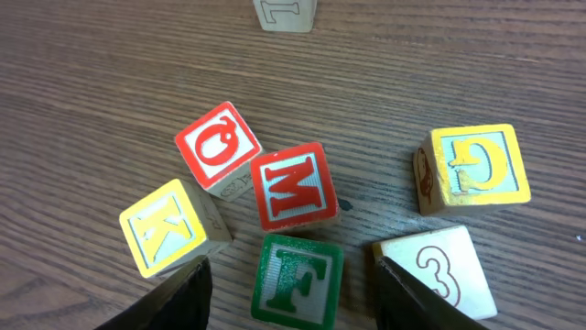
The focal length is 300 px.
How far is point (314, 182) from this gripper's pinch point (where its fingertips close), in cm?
3.4

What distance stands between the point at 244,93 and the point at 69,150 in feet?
0.357

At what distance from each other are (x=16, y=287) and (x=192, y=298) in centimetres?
13.9

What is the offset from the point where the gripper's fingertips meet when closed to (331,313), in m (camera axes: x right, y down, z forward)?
(0.014, 0.016, 0.005)

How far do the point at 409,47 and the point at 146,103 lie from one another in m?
0.151

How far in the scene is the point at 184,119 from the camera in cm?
16.6

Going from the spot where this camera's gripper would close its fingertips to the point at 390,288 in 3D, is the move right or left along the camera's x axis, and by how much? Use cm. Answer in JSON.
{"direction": "right", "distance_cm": 2.7}

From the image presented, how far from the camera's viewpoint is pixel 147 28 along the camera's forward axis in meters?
0.190

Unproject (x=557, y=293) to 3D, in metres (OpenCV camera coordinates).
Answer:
(0.106, 0.052, 0.117)

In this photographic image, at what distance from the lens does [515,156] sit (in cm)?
10.5

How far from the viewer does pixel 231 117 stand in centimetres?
12.7

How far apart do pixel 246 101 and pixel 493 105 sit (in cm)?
12.5

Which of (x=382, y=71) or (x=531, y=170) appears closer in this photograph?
(x=531, y=170)

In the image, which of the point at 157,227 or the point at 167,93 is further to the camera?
the point at 167,93

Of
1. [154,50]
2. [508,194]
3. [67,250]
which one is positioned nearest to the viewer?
[508,194]

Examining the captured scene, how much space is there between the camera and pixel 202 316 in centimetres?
8.7

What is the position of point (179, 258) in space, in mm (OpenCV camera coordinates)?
(-43, 36, 113)

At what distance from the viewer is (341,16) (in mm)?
171

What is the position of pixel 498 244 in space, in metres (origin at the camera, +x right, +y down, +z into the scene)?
(0.089, 0.034, 0.125)

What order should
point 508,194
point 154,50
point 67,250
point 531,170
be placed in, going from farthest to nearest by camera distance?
point 154,50 > point 67,250 > point 531,170 > point 508,194

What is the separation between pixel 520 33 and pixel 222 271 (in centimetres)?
19.2

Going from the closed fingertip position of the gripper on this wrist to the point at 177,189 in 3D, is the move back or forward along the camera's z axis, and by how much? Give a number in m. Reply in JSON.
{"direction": "forward", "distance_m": 0.025}

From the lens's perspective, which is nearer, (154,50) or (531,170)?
(531,170)

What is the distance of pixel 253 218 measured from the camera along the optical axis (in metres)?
0.144

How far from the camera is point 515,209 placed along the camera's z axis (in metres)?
0.128

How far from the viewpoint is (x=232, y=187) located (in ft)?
0.437
